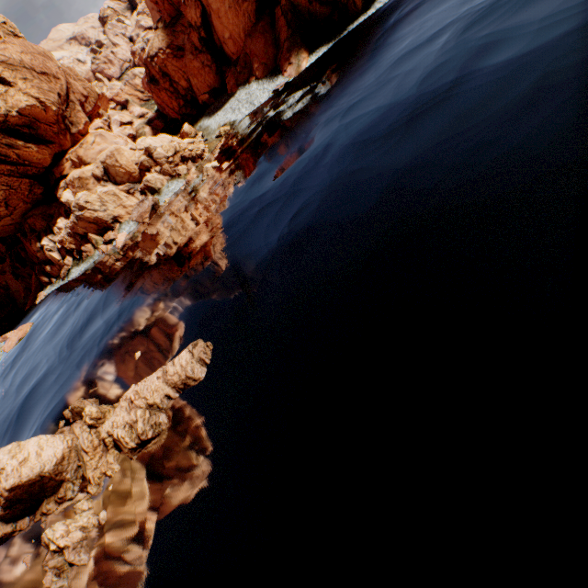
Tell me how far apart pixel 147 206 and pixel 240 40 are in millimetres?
32285

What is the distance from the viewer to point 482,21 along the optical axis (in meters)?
17.4

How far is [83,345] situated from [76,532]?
1617 centimetres

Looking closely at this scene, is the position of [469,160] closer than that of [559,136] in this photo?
No

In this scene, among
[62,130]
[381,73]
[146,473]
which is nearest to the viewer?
[146,473]

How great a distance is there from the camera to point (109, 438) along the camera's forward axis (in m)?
12.7

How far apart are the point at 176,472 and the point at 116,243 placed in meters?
36.2

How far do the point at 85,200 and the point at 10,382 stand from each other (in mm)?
24834

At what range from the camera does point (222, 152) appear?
36.7m

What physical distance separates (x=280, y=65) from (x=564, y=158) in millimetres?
45002

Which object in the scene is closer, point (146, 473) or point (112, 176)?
point (146, 473)

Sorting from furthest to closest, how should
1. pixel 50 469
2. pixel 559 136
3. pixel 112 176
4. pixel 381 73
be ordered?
1. pixel 112 176
2. pixel 381 73
3. pixel 50 469
4. pixel 559 136

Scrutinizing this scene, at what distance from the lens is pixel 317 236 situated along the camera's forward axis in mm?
13797

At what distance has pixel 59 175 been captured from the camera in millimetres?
45938

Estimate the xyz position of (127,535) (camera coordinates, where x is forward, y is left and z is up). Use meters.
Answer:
(9.75, 5.53, -8.00)

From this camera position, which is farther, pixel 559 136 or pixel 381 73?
pixel 381 73

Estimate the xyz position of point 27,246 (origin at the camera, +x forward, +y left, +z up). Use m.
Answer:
(51.56, 46.81, 8.30)

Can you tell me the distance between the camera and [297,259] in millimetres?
13656

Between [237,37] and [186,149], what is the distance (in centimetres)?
2187

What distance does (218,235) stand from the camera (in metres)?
21.0

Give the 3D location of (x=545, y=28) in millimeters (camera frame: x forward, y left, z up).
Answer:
(13359, -11418, 12044)

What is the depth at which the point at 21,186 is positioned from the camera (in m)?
44.8

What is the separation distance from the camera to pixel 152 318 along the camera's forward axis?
19.0 meters
